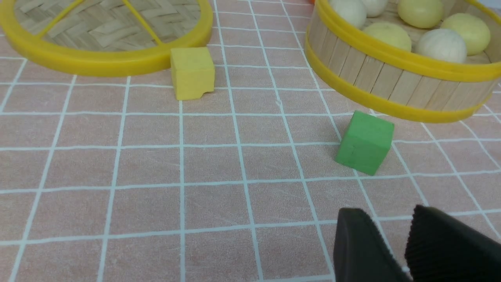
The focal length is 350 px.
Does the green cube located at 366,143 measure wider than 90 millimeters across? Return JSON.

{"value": false}

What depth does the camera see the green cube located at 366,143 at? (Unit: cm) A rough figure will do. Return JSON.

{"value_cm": 30}

